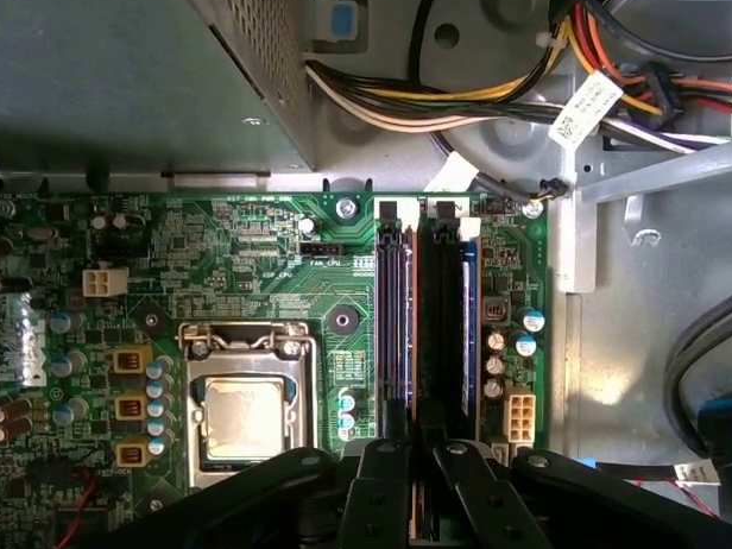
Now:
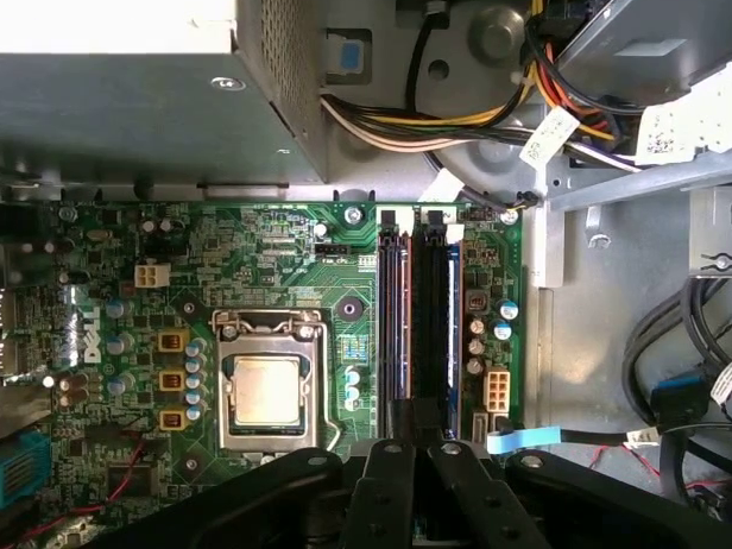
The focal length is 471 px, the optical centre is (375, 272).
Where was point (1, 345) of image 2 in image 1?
out of view
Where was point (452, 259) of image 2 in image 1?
[466, 260]
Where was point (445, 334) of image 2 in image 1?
[457, 350]
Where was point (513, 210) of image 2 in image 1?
[538, 202]
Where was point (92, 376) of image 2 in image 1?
[36, 402]
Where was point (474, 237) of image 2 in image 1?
[491, 233]
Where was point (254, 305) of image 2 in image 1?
[230, 317]
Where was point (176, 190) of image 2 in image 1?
[136, 180]
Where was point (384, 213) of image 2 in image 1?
[383, 205]
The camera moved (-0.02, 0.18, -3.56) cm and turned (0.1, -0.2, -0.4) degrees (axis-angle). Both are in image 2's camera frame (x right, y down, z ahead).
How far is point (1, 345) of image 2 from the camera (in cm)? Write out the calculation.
In image 1: out of view, so can't triangulate
Estimated depth ≈ 21.6 cm
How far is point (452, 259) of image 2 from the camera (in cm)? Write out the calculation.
In image 1: (466, 260)
Lens distortion: small
Without the rotation = (466, 260) rotated by (-0.1, 0.2, 0.4) degrees = (468, 261)
Shift in x = 468 - 452 = 16 px
Pixels from centre = 468 - 375 = 93 px
Depth = (focal length × move right - pixels from centre × move ahead) / shift = (471 × (-0.02) - 93 × (-3.56)) / 16 = (-9.42 - (-331.08)) / 16 = 321.66 / 16 = 20.1 cm
